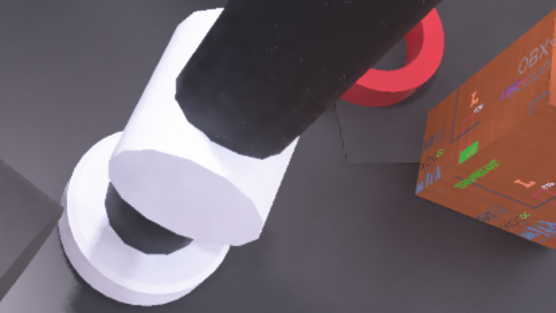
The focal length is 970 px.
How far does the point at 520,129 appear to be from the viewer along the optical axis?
1.888 ft

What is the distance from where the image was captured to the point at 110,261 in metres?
0.54

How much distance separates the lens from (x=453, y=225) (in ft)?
2.22

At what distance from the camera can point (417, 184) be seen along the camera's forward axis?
0.67m

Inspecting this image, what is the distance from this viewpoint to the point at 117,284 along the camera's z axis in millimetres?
537

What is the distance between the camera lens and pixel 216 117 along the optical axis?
40.1cm

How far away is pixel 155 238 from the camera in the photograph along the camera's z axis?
522 millimetres

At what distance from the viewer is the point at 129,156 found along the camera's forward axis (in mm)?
426
